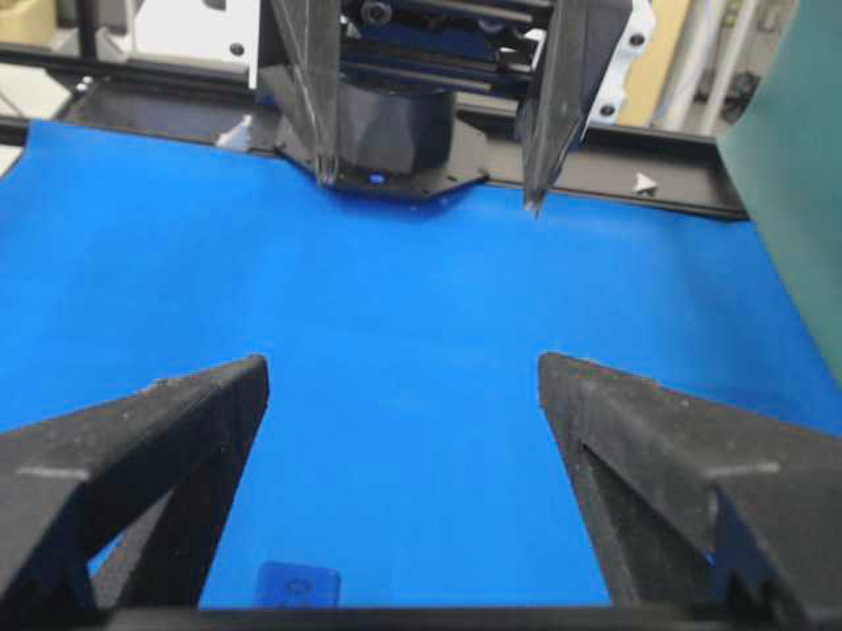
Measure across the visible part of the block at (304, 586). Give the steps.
Physical size ~ 4.2 cm
Edge pixels: (255, 583), (339, 589)
Size in the image = sqrt((339 - 255)**2 + (589 - 583)**2) = 84 px
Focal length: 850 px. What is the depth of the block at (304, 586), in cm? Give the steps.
Depth = focal length * physical size / size in the image = 850 * 4.2 / 84 = 42.5 cm
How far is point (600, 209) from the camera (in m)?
0.768
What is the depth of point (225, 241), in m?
0.664
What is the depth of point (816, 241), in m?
0.705
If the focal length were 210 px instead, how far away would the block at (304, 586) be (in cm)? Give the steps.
Depth = focal length * physical size / size in the image = 210 * 4.2 / 84 = 10.5 cm
